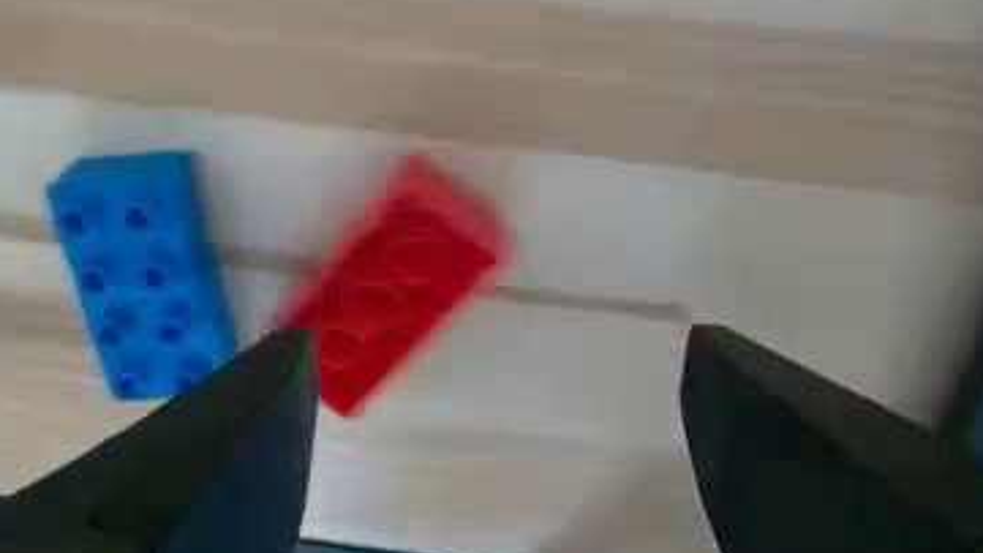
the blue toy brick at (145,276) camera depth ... 22.5 cm.
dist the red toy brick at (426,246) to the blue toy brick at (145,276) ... 7.2 cm.
